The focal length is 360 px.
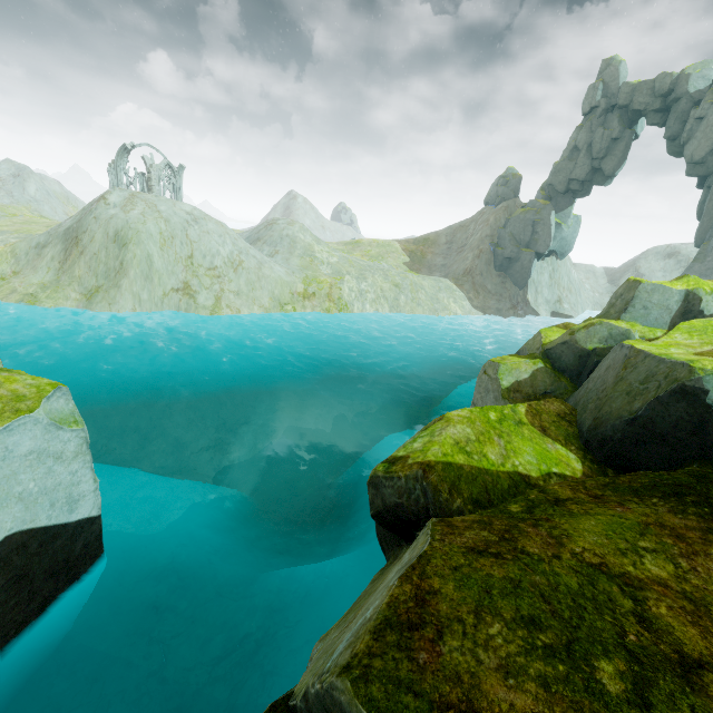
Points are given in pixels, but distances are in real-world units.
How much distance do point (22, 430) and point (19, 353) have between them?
2334 cm

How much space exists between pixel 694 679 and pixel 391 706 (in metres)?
2.51

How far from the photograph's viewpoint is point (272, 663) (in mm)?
8656

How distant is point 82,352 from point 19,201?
56.0 meters

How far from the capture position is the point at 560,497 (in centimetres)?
602

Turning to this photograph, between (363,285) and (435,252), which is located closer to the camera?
(363,285)

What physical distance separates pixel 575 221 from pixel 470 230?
1410 cm

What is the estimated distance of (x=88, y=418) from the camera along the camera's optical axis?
21953 mm

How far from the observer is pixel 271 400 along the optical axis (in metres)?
27.4

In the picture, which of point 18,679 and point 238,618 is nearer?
point 18,679

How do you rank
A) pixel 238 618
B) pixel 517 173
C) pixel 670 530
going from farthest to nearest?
1. pixel 517 173
2. pixel 238 618
3. pixel 670 530

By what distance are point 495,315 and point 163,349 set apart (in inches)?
1465

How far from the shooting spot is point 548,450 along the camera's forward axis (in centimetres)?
801

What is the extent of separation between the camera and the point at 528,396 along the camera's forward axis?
1269 centimetres

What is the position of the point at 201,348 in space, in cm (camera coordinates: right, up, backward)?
(-1220, 66, -2798)

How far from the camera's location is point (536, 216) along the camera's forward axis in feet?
153

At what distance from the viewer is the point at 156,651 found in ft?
29.0

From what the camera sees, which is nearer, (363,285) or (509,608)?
(509,608)

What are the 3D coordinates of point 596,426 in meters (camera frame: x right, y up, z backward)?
(5.66, -1.64, -8.40)

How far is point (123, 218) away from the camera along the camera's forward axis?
91.4 ft

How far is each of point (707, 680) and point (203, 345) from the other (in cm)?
2943

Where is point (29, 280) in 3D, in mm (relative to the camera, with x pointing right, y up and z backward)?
(-25409, 5930, -27703)

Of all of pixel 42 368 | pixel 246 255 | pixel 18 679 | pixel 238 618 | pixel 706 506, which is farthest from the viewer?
pixel 246 255
